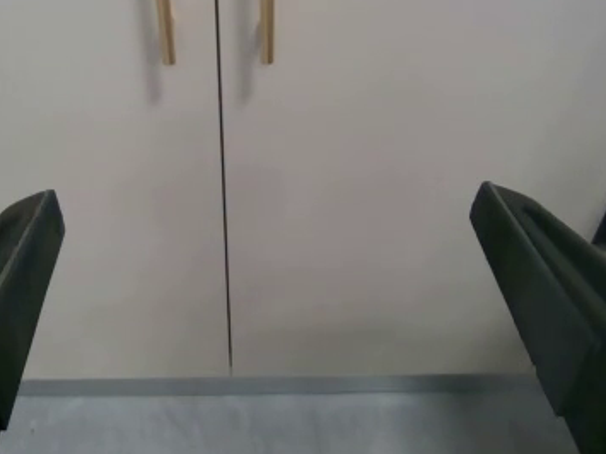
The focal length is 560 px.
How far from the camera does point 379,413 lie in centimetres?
87.9

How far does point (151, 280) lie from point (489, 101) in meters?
0.41

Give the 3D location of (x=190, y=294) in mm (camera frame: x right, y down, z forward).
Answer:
(-139, 82, 668)

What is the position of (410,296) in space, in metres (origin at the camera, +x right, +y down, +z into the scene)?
(0.130, 0.086, 0.713)

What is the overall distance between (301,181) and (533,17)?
0.823 feet

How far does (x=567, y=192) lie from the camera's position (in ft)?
2.07

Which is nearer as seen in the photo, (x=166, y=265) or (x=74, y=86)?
(x=74, y=86)

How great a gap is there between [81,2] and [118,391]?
61.8 cm

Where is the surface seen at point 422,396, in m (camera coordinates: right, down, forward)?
(0.185, 0.268, 0.907)

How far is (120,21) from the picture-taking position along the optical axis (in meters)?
0.45

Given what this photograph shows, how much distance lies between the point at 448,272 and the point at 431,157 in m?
0.17

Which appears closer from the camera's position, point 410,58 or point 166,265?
point 410,58

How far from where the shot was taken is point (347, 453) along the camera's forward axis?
2.711 ft

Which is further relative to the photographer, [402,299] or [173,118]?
[402,299]

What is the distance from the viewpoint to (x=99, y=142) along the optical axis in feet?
1.71

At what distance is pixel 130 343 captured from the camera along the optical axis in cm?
71.5

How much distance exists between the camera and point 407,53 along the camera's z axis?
1.662ft

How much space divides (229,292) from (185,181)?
0.564 ft

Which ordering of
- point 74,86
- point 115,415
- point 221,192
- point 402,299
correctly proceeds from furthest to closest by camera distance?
1. point 115,415
2. point 402,299
3. point 221,192
4. point 74,86

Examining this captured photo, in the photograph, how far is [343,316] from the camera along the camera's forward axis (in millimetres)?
726

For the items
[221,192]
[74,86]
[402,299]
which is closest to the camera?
[74,86]

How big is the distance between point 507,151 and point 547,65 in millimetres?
90

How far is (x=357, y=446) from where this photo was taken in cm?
83.6
